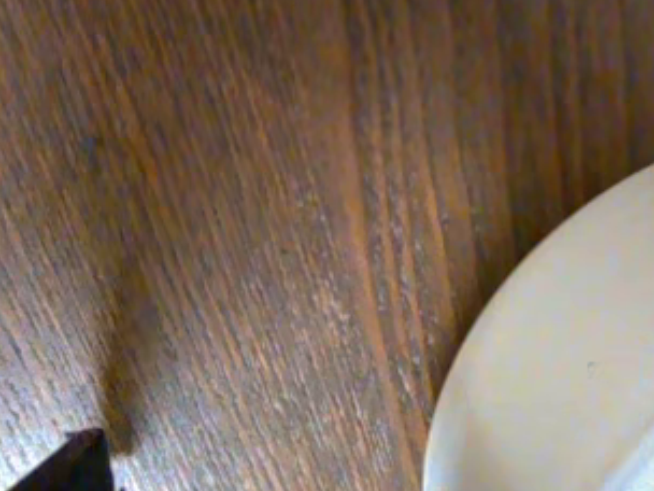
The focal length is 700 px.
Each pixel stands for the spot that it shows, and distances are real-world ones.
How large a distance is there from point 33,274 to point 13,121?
20mm

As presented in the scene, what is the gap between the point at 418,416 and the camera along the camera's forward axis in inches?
4.35

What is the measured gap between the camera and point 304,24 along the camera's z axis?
86 mm

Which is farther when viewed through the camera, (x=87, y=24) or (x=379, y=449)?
(x=379, y=449)

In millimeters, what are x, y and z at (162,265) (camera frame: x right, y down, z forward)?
(-22, 3, 93)

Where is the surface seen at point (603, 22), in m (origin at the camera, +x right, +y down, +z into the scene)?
(0.037, -0.030, 0.094)

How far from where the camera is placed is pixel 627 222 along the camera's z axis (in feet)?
0.280

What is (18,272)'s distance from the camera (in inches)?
3.50

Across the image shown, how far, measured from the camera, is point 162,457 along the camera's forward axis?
103 millimetres

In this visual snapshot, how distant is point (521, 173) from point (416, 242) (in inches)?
0.69

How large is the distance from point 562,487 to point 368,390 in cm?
4.5

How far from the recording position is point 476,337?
0.334 ft

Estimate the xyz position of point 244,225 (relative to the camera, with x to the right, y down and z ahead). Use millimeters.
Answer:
(-11, -3, 93)

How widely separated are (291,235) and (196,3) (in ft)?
0.106

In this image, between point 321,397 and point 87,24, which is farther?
point 321,397

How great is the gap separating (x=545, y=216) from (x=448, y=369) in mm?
27

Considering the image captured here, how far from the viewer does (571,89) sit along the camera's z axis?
0.314 feet

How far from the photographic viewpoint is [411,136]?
3.69 inches

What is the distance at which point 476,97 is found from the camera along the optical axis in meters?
0.094
